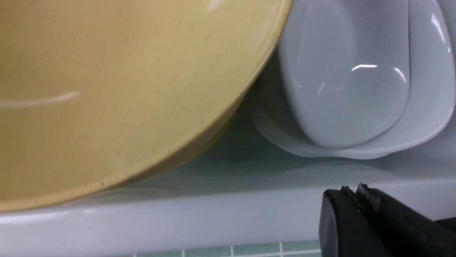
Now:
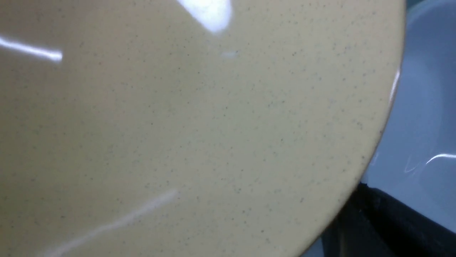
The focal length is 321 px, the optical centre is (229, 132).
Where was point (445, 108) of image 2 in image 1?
[350, 34]
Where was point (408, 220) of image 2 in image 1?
on the gripper
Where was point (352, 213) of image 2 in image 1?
on the gripper
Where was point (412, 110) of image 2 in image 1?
[325, 38]
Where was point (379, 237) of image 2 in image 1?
on the gripper
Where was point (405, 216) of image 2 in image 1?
on the gripper
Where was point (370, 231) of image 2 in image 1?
on the gripper
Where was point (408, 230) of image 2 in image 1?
on the gripper
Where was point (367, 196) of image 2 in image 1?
on the gripper
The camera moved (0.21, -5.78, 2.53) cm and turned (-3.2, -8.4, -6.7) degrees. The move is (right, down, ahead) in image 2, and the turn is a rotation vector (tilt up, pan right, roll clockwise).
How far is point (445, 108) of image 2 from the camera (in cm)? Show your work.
Same point in image 1: (350, 34)
Lens distortion: small
With the camera's turn undone = (350, 34) rotated by (3.2, 8.4, 6.7) degrees = (423, 25)
Shift in y = 25 − 108 = -83 px
Pixels from centre = 25 − 132 = -107 px
Depth = (focal length × move down − pixels from centre × move ahead) / shift = (321 × (-5.78) − (-107) × 2.53) / (-83) = (-1855.38 − (-270.71)) / (-83) = -1584.67 / (-83) = 19.1 cm
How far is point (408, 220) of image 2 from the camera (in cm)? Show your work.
Same point in image 1: it moves with the camera, so can't triangulate
Depth ≈ 9.4 cm
